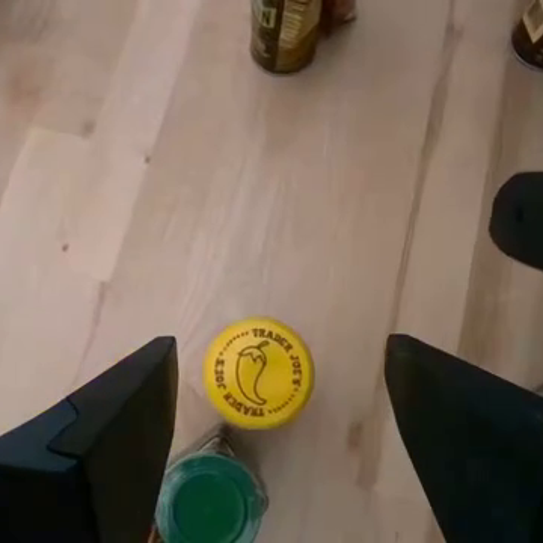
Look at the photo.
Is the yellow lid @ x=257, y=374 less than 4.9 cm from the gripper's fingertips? No.
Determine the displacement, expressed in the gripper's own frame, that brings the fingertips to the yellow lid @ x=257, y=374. Right by 0.1 cm, down by 5.6 cm, forward by 8.7 cm.
